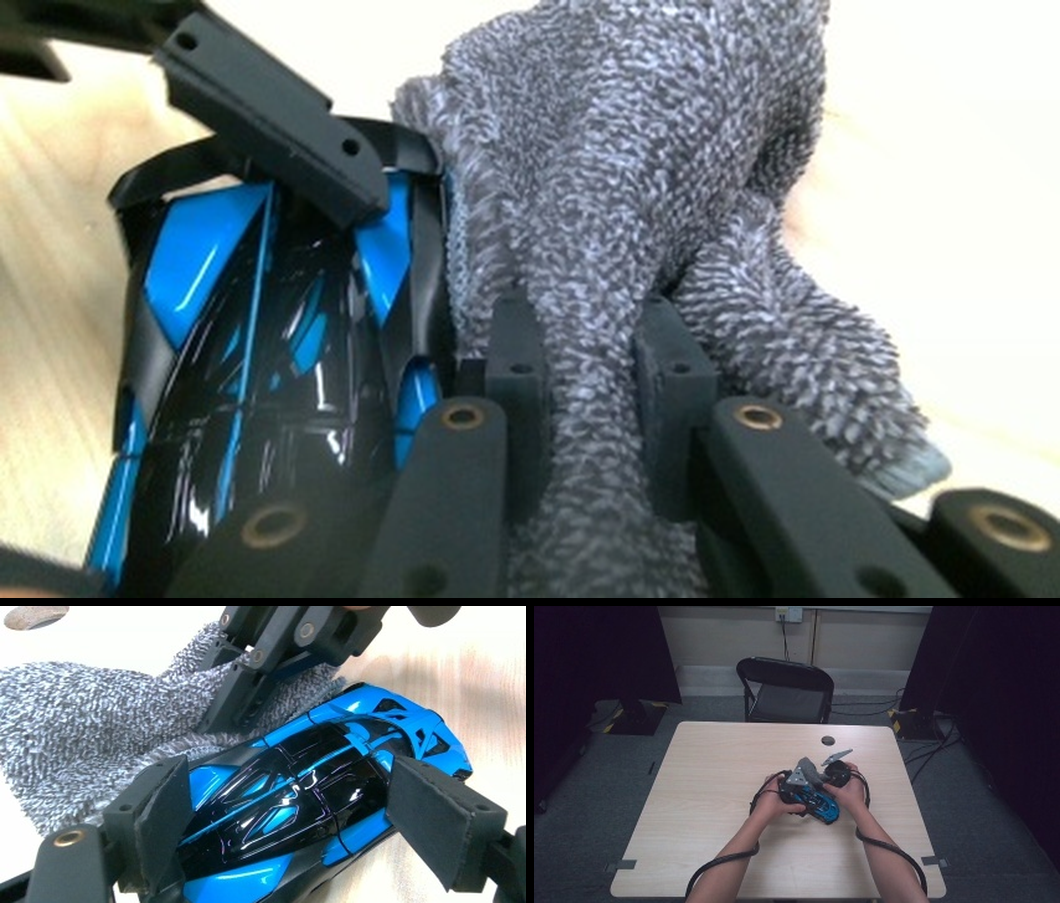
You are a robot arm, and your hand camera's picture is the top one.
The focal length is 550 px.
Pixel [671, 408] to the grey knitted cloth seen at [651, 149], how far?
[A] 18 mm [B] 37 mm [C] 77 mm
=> B
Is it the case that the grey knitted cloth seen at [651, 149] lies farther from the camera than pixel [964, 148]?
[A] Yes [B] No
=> B
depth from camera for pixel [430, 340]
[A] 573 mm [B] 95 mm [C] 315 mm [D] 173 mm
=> B
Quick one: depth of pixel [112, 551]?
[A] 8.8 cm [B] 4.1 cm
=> A
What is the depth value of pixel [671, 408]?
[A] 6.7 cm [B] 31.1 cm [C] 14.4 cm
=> A
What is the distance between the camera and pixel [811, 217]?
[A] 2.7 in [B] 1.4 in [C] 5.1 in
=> C
